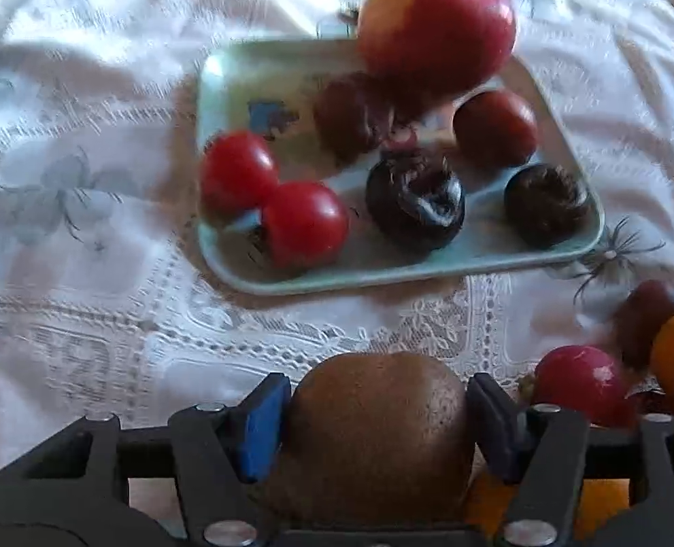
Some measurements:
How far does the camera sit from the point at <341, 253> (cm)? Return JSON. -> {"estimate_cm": 20.3}
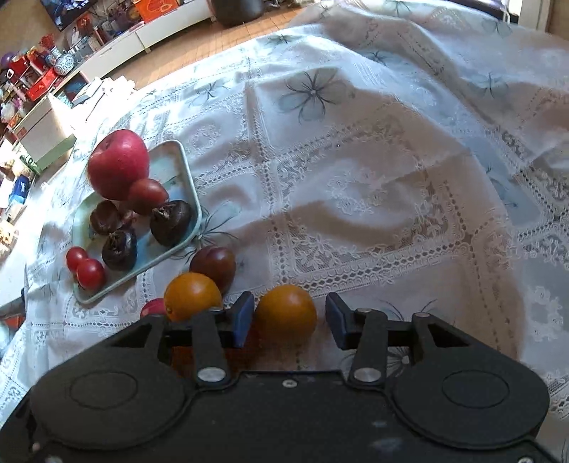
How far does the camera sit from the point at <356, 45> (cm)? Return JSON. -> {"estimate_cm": 35.1}
